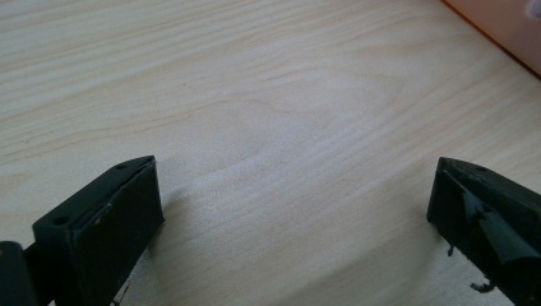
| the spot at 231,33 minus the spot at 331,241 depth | 5.7 cm. |
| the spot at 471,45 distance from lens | 18.6 cm. |
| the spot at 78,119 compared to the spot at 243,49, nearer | The spot at 78,119. |
